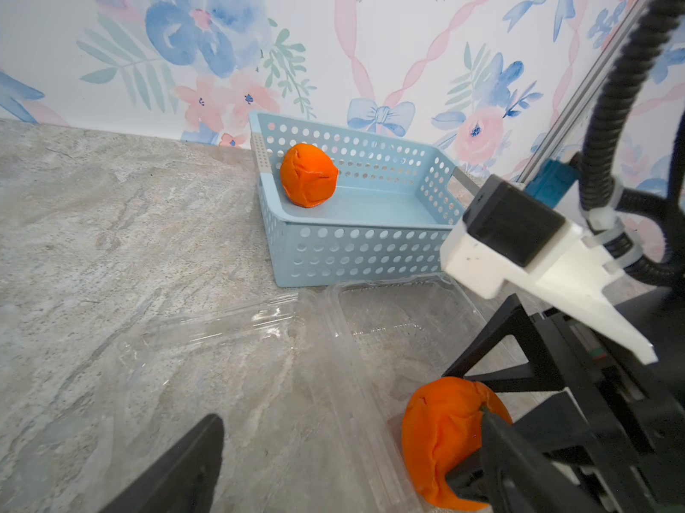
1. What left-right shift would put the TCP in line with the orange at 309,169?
Best guess: 2.1 in to the left.
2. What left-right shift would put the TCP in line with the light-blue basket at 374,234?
Best guess: 0.7 in to the right.
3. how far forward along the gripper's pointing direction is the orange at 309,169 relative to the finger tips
11.6 in more.
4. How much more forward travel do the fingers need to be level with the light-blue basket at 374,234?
7.1 in or so.
